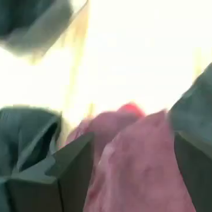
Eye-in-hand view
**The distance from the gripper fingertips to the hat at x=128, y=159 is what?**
around 6.1 inches

